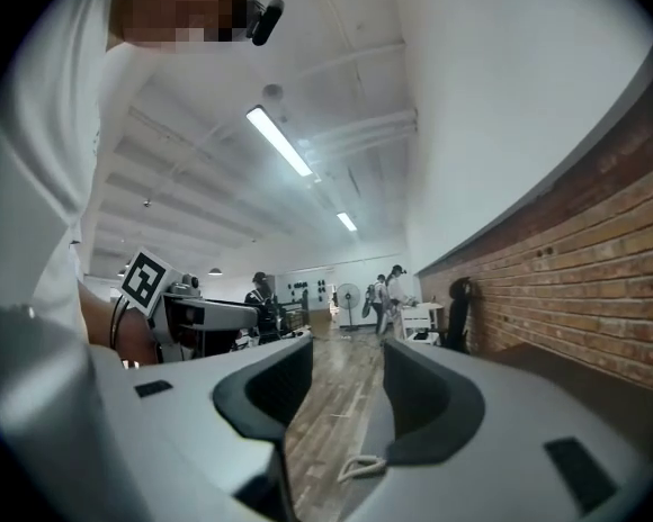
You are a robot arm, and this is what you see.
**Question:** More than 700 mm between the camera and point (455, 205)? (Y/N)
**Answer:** Y

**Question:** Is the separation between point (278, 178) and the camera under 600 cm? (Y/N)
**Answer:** Y

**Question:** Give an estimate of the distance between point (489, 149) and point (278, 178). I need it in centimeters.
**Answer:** They're about 323.3 cm apart.

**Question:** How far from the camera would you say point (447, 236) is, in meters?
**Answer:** Depth: 1.346 m.

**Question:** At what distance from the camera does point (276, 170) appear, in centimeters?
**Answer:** It's about 281.0 cm away.

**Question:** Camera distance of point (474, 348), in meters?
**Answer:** Maybe 1.147 m.

